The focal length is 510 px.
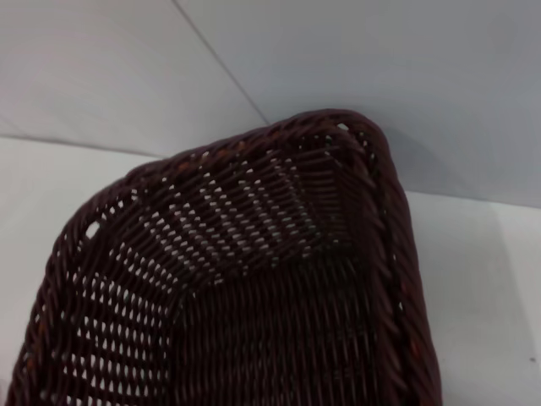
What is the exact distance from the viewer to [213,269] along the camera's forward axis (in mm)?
384

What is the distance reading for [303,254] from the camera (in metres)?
0.364

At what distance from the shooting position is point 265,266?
374 millimetres

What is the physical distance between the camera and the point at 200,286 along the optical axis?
0.390 metres

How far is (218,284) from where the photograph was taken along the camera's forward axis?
1.262ft

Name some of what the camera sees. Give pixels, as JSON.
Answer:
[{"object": "basket", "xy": [254, 255]}]

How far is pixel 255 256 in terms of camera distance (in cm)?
37.4

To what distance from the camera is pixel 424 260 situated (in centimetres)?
33.0
